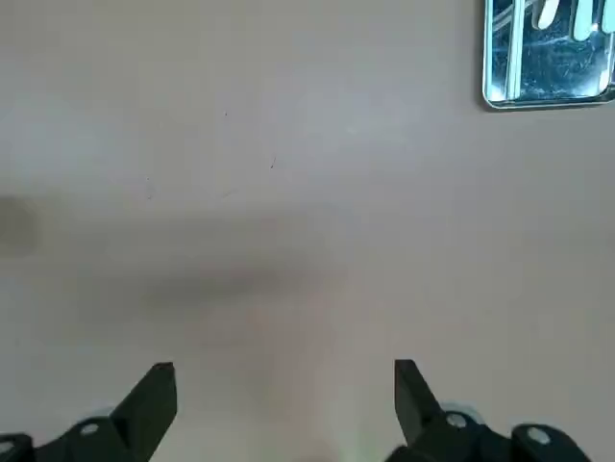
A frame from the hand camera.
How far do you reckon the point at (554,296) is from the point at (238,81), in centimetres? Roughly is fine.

60 cm

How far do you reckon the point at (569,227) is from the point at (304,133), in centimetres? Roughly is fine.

44 cm

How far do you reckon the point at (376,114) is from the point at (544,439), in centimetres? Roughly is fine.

51 cm

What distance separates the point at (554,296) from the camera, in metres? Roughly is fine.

0.60 m

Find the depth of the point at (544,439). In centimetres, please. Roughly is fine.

9 cm

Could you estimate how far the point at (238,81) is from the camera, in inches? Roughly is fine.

21 in

